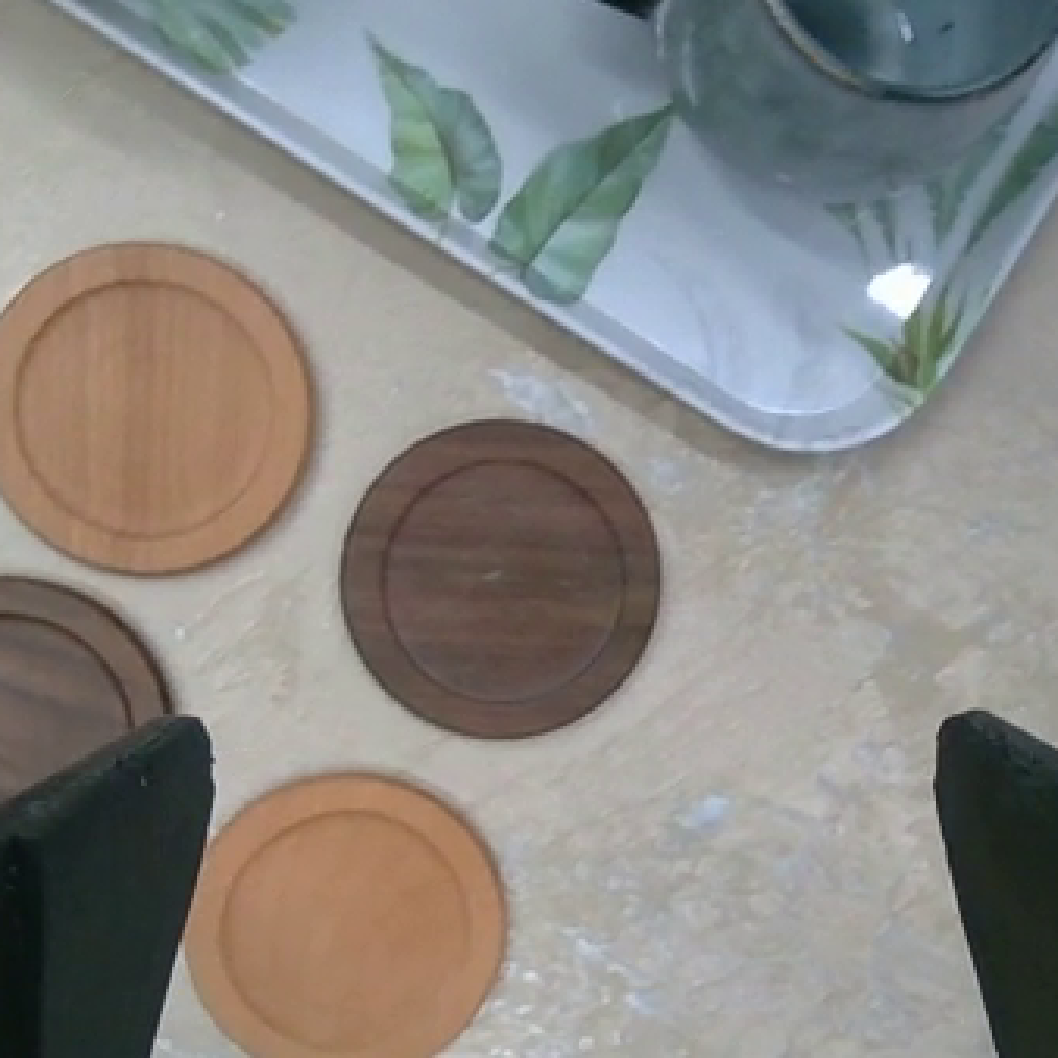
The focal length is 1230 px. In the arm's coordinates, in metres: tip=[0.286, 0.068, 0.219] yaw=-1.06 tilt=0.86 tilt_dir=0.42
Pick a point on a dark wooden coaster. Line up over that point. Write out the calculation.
Dark wooden coaster: at (502, 555)
Going straight down, the gripper lands at: (498, 633)
Error right in the image ≈ 0.001 m
Error up in the image ≈ 0.022 m
Image right, in the arm's axes = (cos(yaw), sin(yaw)) = (cos(-1.06), sin(-1.06)) = (0.489, -0.872)
Image up, in the arm's axes = (-sin(yaw), cos(yaw)) = (0.872, 0.489)
Move = error right × image right + error up × image up = 0.001 × (0.489, -0.872) + 0.022 × (0.872, 0.489) = (0.020, 0.010) m
New position = tip + move = (0.286, 0.068) + (0.020, 0.010) = (0.306, 0.078) m
Distance to move = √(0.020² + 0.010²) = 0.022 m
Lined up to begin with (within 0.02 m)? 0.022 ≥ 0.02, so no
